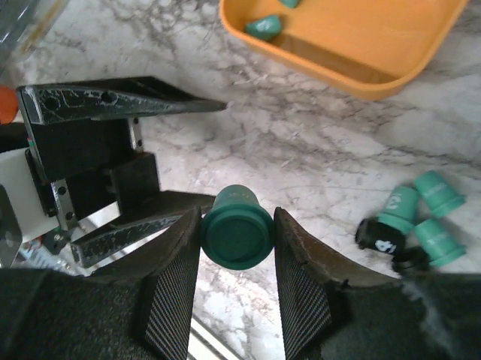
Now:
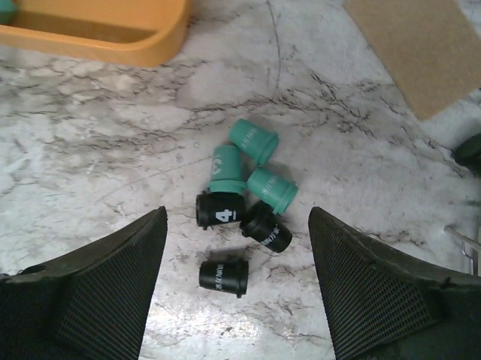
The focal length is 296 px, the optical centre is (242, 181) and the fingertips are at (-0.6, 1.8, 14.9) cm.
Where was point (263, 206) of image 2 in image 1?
[422, 254]
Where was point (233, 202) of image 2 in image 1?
[396, 237]
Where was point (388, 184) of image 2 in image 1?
out of view
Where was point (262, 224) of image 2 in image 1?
[417, 269]
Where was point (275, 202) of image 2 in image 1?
[437, 255]
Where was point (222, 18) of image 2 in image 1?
[449, 73]
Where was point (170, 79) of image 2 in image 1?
[378, 114]
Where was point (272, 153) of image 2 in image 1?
[450, 211]
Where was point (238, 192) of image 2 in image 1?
[403, 231]
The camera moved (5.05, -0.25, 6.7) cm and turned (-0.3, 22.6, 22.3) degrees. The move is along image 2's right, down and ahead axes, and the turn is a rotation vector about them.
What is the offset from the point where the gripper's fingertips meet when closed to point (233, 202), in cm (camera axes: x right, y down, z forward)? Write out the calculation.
Same point in image 1: (396, 237)
Lens distortion: small
Corrected for the turn = (396, 237) rotated by (0.3, -22.6, -22.3) degrees = (278, 195)
Shift in x = 278 - 233 = 45 px
Pixels from centre = 278 - 242 = 36 px
Depth = (focal length * move right - pixels from centre * move ahead) / shift = (296 * 5.05 - 36 * 6.7) / 45 = (1494.8 - 241.2) / 45 = 1253.6 / 45 = 27.9 cm
Right of the camera = (x - centre x) * depth / focal length = (233 - 242) * 27.9 / 296 = -0.8 cm
Down from the camera = (y - centre y) * depth / focal length = (202 - 181) * 27.9 / 296 = 2.0 cm
Offset = (right, down, depth) - fingertips = (-0.8, 2.0, 27.9) - (-0.6, 1.8, 14.9) = (-0.2, 0.2, 13.0) cm
Between the fingers? no
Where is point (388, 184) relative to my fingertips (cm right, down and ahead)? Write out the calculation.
Same point in image 1: out of view, so can't triangulate
Estimated depth ≈ 30.1 cm
Right of the camera ≈ 15.1 cm
Down from the camera ≈ 0.3 cm
Offset = (right, down, depth) - fingertips = (15.1, 0.3, 30.1) - (-0.6, 1.8, 14.9) = (15.7, -1.5, 15.2) cm
Between the fingers? no
